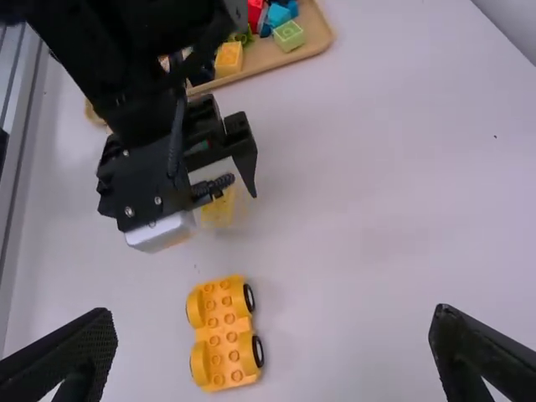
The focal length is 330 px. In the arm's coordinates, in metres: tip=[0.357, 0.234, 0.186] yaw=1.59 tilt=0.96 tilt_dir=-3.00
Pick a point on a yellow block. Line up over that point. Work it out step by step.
Yellow block: pixel (229, 61)
Where the gripper would land: (317, 363)
Offset right in the image ~ -0.089 m
Offset up in the image ~ 0.375 m
Image right, in the arm's axes = (cos(yaw), sin(yaw)) = (cos(1.59), sin(1.59)) = (-0.019, 1.000)
Image up, in the arm's axes = (-sin(yaw), cos(yaw)) = (-1.000, -0.019)
Move = offset right * image right + offset up * image up = -0.089 * (-0.019, 1.000) + 0.375 * (-1.000, -0.019) = (-0.373, -0.096) m
Goal = tip + move = (0.357, 0.234) + (-0.373, -0.096) = (-0.016, 0.138) m
Length of the move = sqrt((-0.373)**2 + (-0.096)**2) = 0.385 m
Lined up before moving (within 0.02 m)? 0.385 >= 0.02, so no
